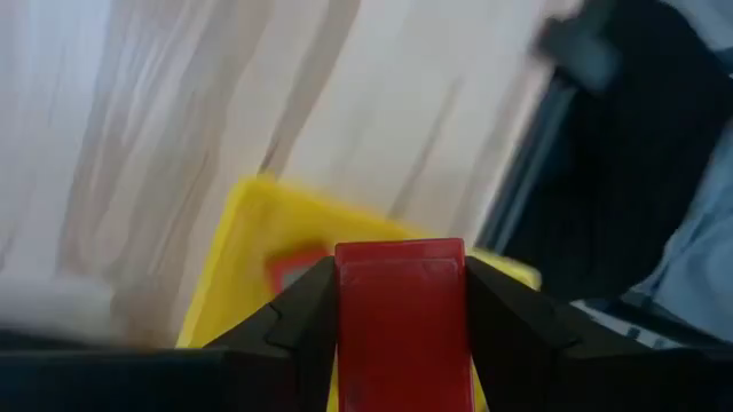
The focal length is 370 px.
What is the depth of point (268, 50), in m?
0.196
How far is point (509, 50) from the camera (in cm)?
24.5
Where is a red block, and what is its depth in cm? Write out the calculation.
Location: (400, 315)
Endpoints: (338, 328), (466, 324)
Size in pixels = √((466 - 338)² + (328 - 324)²) = 128 px
Actual size ≈ 3.2 cm
Distance = focal length × actual size / size in pixels = 370 × 3.2 / 128 = 9.2 cm
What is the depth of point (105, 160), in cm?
18.0
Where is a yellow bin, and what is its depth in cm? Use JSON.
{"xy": [247, 247], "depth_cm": 20.3}
